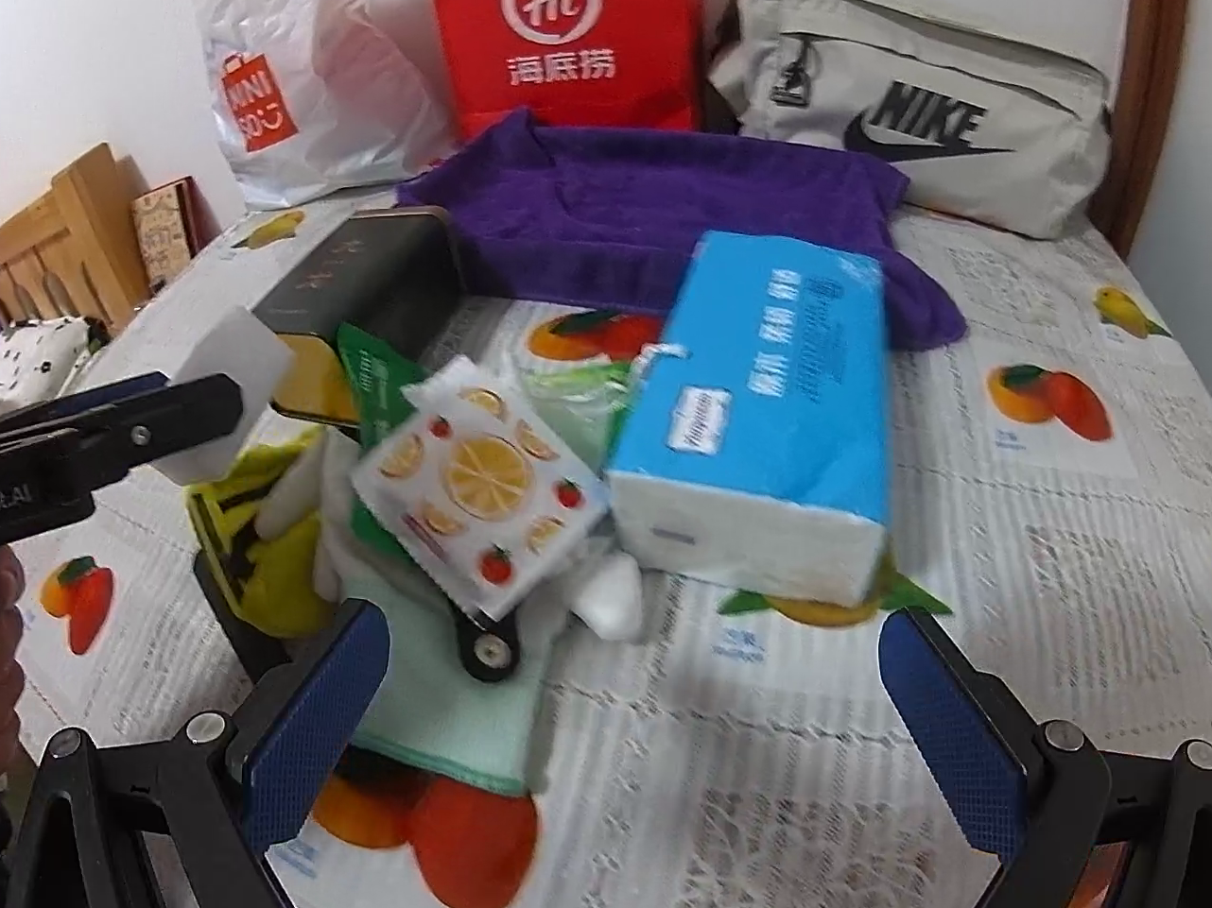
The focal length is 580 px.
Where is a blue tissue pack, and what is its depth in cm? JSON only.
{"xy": [750, 464], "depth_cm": 17.1}
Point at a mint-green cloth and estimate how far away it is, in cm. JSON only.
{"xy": [450, 724], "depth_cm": 16.1}
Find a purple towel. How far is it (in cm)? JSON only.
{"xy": [561, 213], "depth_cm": 39.1}
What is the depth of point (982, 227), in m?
0.392
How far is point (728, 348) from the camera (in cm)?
20.5
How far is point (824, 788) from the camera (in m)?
0.151
